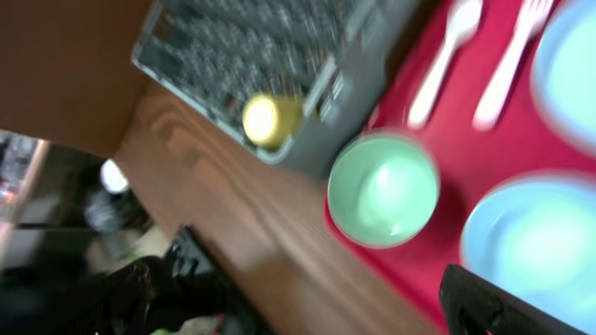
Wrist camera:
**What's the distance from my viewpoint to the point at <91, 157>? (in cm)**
Roughly 206.8 cm

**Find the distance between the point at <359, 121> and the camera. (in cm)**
Roughly 39.0 cm

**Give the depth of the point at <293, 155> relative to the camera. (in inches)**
Roughly 13.7 in

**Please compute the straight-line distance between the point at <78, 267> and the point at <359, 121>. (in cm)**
Roughly 282.3 cm

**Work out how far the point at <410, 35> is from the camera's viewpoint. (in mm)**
Roughly 376 mm

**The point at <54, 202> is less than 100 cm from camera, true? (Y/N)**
N

